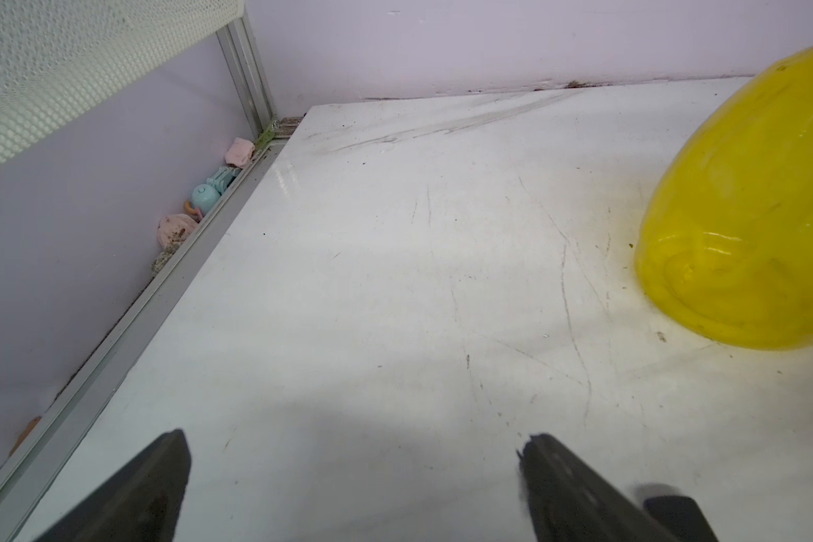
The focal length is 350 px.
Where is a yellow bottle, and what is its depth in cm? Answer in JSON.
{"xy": [751, 231], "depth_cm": 13.9}
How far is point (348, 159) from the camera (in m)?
0.343
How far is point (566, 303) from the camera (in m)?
0.196
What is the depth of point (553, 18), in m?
0.331
